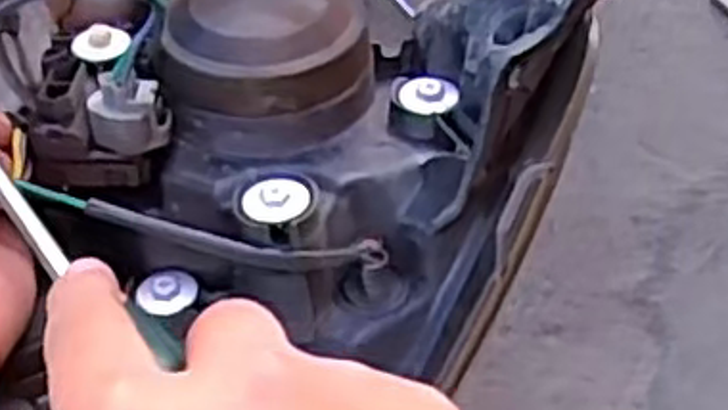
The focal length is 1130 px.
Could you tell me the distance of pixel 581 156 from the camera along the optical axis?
1.21 metres

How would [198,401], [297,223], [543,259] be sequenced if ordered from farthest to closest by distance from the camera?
1. [543,259]
2. [297,223]
3. [198,401]

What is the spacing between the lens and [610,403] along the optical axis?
4.058ft

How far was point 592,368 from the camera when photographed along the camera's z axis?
1248 millimetres

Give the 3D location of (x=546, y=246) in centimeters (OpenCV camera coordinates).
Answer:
(19.9, 4.5, 122.5)

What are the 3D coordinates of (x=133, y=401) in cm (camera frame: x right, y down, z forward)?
(-4.6, 3.9, 23.1)

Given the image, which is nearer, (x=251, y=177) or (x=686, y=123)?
(x=251, y=177)

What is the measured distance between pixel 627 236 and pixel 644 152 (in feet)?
0.38

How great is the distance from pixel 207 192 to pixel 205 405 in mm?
188

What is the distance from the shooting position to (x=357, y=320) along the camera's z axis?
41.5 centimetres

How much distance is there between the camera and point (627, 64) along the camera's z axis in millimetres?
1286

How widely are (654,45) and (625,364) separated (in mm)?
369

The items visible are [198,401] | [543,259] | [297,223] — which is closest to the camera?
[198,401]

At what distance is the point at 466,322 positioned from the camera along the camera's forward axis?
0.43 meters

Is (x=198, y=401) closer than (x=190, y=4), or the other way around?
(x=198, y=401)

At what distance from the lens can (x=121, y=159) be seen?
0.42m

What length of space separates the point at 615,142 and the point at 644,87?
92 mm

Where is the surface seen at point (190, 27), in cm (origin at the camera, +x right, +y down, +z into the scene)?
(-6.4, -6.5, 41.8)

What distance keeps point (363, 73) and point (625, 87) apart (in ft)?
2.97

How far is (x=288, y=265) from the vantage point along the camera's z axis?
397 millimetres

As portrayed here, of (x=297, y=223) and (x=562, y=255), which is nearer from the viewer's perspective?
(x=297, y=223)

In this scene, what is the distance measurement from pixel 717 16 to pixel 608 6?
0.479 ft

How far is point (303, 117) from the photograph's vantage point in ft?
1.34
